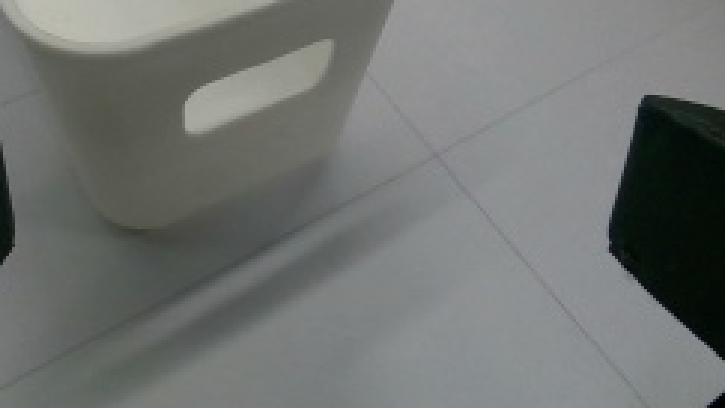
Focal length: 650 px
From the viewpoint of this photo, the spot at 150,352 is 7.1 inches away.
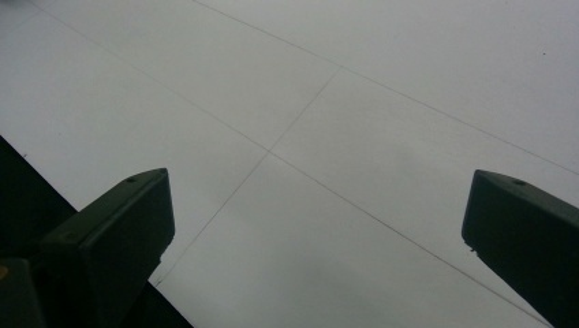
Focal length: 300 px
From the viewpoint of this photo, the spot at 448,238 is 6.8 inches away.
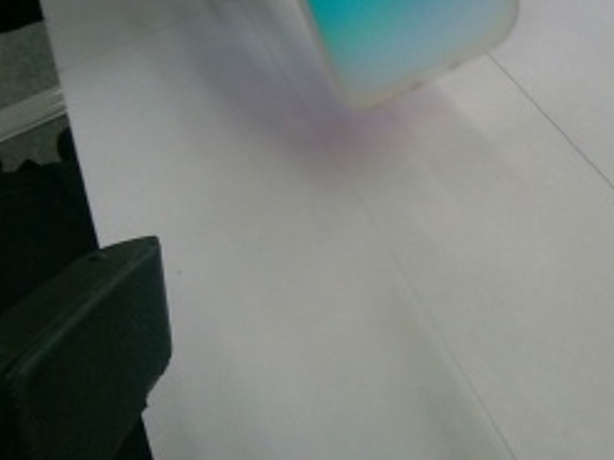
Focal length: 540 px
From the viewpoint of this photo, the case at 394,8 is 7.0 inches away.
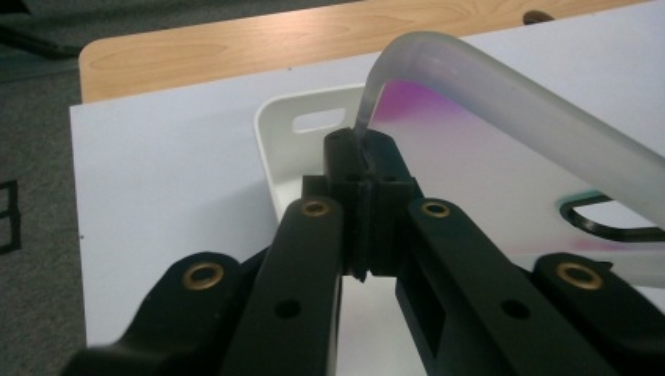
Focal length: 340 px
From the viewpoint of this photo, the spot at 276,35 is 15.2 inches away.
